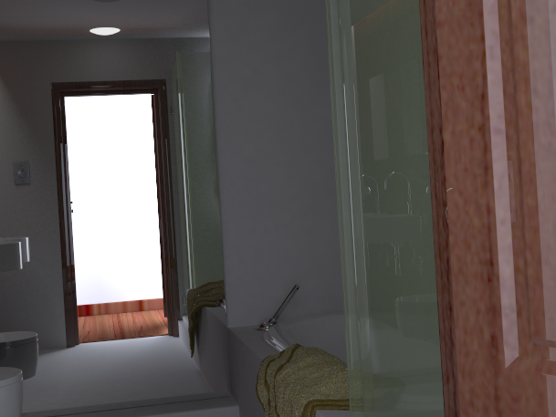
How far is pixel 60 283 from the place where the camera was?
12.0 feet

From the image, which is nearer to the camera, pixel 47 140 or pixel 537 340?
pixel 537 340

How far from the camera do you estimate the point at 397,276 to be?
1.81m

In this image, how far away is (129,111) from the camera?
3.72 m

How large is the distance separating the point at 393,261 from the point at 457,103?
73 cm

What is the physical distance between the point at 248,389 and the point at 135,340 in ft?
2.11

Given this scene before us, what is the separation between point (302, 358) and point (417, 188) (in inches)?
51.0

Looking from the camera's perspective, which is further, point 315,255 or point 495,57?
point 315,255

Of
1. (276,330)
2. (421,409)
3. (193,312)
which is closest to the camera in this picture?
(421,409)

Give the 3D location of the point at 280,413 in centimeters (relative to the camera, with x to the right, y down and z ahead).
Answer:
(1, 66, 264)

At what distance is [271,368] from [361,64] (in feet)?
4.25

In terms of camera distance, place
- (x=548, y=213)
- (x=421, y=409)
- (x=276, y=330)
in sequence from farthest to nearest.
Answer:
(x=276, y=330) > (x=421, y=409) > (x=548, y=213)

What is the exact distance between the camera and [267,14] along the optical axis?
12.7ft

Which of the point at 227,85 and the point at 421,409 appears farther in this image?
the point at 227,85

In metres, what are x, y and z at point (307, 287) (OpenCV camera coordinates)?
(0.14, 0.38, 3.94)

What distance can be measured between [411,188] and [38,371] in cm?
249

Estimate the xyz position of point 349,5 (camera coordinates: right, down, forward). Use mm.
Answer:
(177, -505, 2010)

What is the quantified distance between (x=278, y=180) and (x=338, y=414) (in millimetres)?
1775

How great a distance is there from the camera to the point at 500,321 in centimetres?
112

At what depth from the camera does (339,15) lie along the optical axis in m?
2.10

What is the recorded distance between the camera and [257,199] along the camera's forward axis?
388 centimetres

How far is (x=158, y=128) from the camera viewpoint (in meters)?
3.75

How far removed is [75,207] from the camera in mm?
3667
